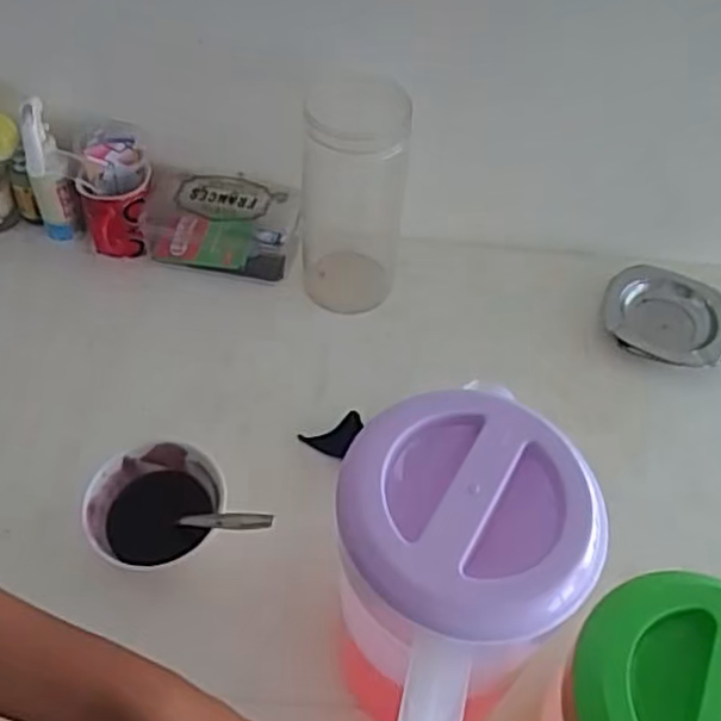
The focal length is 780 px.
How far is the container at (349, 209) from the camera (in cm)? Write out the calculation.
Edge pixels: (360, 76), (349, 315)
Real size ~ 22.2 cm
Size in pixels = sqrt((360 - 349)**2 + (315 - 76)**2) = 239 px
Depth = focal length * real size / size in pixels = 780 * 22.2 / 239 = 72.5 cm
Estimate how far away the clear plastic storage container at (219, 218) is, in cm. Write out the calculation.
Edge pixels: (143, 210), (296, 239)
Real size ~ 15.6 cm
Size in pixels = sqrt((296 - 143)**2 + (239 - 210)**2) = 156 px
Depth = focal length * real size / size in pixels = 780 * 15.6 / 156 = 78.0 cm
